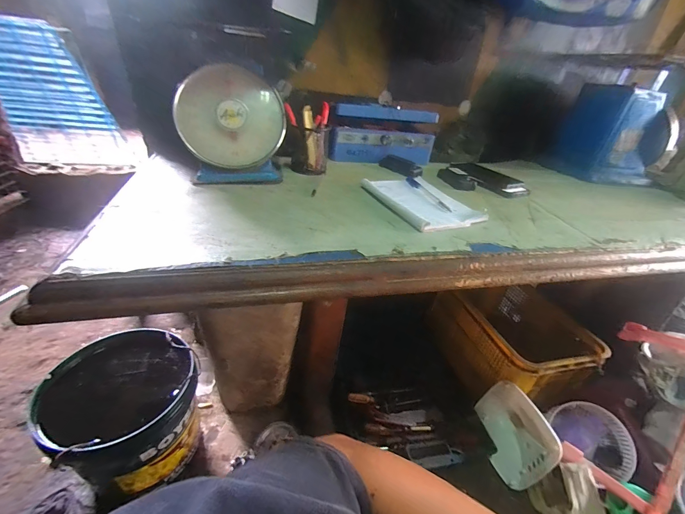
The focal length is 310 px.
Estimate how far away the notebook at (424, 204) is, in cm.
59.4
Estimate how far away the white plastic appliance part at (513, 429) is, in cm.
92.7
